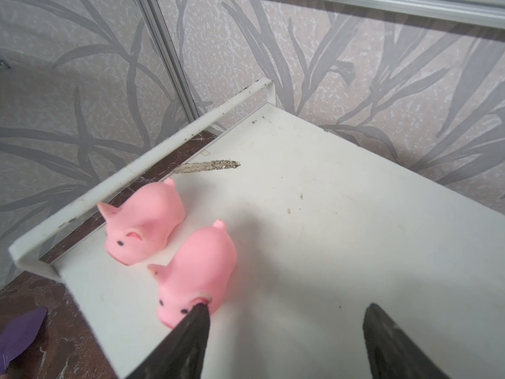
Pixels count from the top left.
Homework: given the wrist camera view, must the robot's hand move up or down to point directly at the pink pig at x=193, y=279?
a: up
b: down
Answer:
a
Which way to the pink pig at x=193, y=279 from the tool tip, left or right?
a: right
b: left
Answer:
b
How far does the arm still need to advance before the fingertips are even with the pink pig at x=193, y=279?
Answer:
8 millimeters
